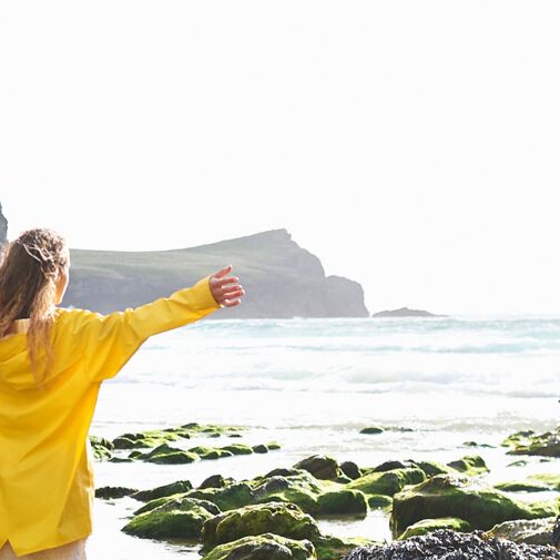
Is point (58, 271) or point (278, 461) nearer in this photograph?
point (58, 271)

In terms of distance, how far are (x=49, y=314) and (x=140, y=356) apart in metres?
58.7

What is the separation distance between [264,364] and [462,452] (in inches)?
1249

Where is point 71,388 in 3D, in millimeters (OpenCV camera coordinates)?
(-754, 392, 4150)

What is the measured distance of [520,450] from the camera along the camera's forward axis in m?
21.0

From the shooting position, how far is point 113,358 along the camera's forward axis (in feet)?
13.6

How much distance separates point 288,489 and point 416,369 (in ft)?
105

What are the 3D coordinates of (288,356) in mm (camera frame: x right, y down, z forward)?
(428, 3750, 56460)

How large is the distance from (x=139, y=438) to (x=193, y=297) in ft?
59.5

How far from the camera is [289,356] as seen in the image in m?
56.4

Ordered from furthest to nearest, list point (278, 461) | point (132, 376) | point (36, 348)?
1. point (132, 376)
2. point (278, 461)
3. point (36, 348)

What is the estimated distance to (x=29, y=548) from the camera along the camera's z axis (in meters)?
4.05

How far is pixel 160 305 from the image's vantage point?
4.01m

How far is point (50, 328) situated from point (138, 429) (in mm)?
21379

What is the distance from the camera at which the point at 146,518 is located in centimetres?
1199

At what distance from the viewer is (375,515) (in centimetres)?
1317

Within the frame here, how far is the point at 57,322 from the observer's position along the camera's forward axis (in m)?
4.14

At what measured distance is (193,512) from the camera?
1196 centimetres

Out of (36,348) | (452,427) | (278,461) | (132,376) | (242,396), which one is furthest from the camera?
(132,376)

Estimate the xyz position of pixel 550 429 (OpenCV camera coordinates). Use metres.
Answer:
(5.99, 3.31, 25.60)

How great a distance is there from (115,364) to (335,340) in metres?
67.1

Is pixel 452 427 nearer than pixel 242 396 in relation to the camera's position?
Yes
